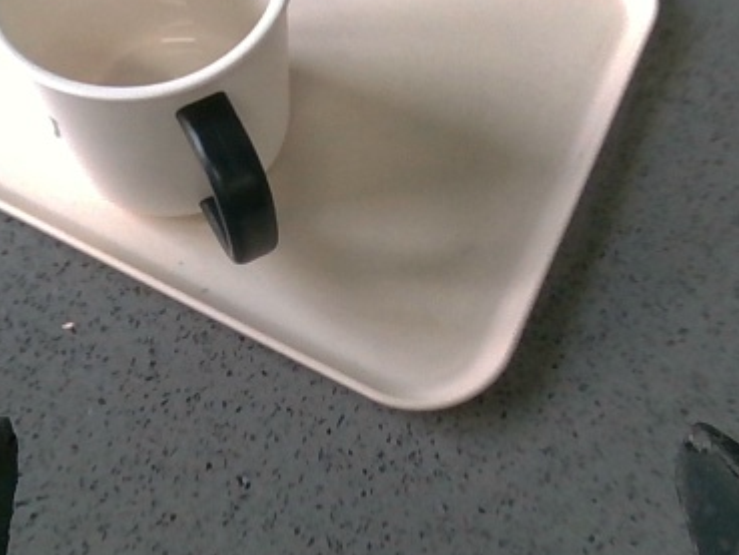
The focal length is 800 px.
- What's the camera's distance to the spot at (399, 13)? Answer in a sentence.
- The spot at (399, 13) lies at roughly 33.9 cm from the camera.
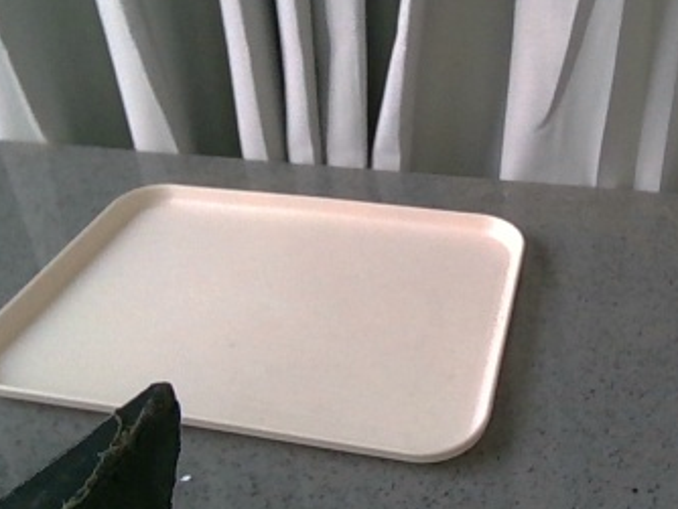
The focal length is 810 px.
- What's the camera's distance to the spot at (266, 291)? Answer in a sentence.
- The spot at (266, 291) lies at roughly 54.1 cm from the camera.
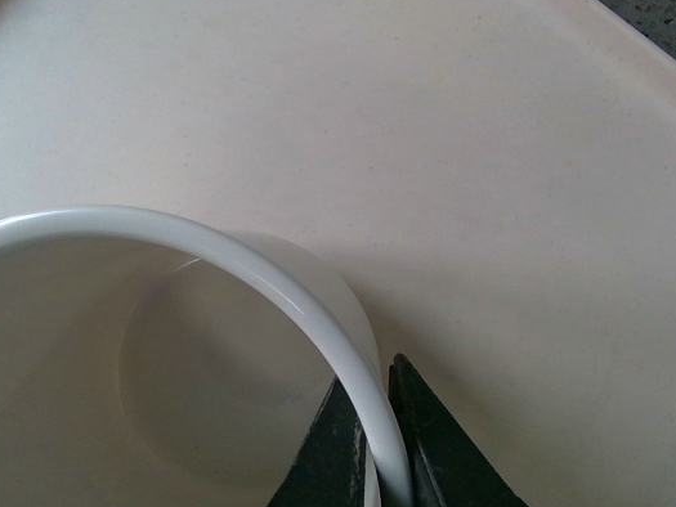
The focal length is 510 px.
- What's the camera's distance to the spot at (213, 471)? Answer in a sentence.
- The spot at (213, 471) lies at roughly 16.0 cm from the camera.
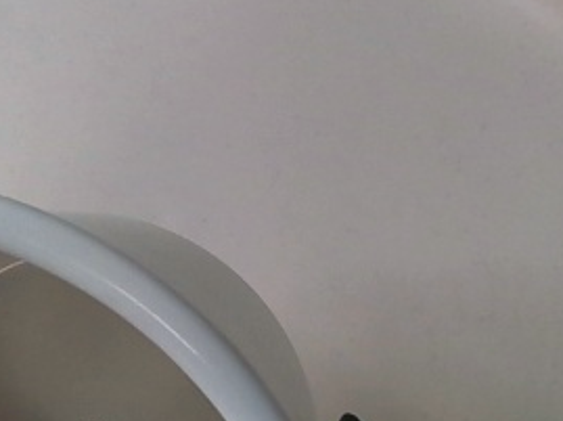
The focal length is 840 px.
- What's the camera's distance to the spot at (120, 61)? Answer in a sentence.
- The spot at (120, 61) lies at roughly 22.2 cm from the camera.
